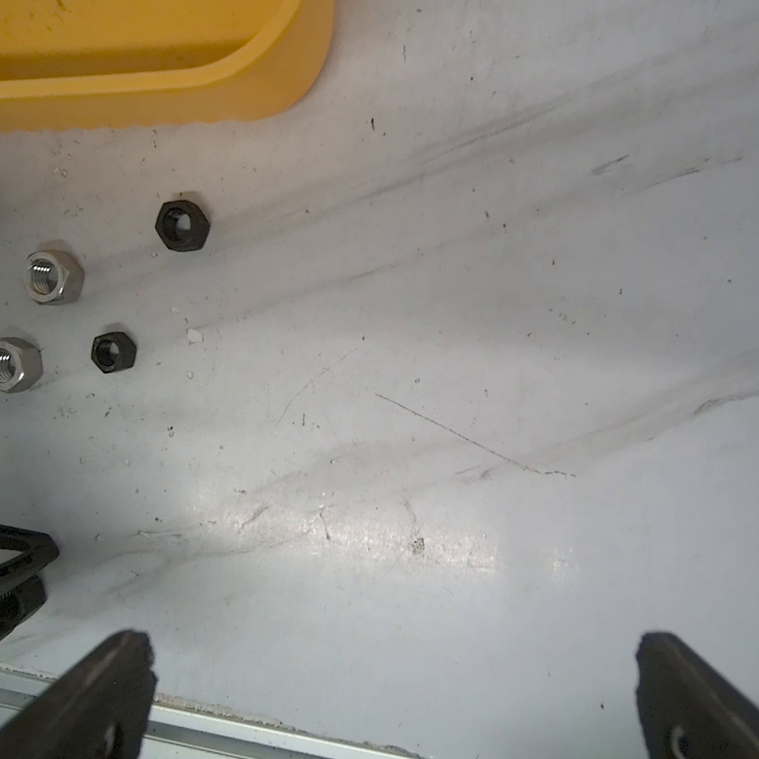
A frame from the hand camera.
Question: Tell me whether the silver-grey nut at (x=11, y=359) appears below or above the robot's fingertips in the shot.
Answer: The silver-grey nut at (x=11, y=359) appears above the robot's fingertips in the shot.

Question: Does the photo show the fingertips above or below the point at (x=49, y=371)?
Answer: In the photo, the fingertips are below the point at (x=49, y=371).

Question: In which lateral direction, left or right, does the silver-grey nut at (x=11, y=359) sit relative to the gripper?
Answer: Left, I think.

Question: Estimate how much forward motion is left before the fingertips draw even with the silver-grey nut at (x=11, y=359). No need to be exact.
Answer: That'd be 17 centimeters.

